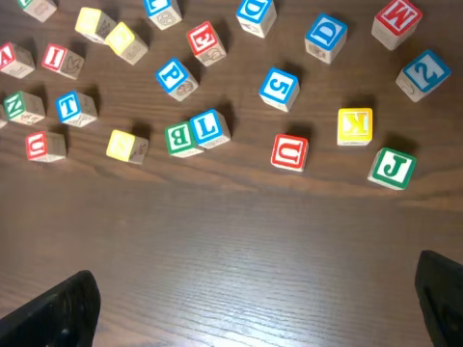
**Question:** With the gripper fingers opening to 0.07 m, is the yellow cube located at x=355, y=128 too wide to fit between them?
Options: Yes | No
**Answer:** No

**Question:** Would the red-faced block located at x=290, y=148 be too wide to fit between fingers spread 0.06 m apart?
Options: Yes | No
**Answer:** No

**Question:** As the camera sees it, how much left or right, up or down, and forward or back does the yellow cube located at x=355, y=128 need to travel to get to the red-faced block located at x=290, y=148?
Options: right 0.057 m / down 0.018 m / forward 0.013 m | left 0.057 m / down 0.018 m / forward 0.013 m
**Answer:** left 0.057 m / down 0.018 m / forward 0.013 m

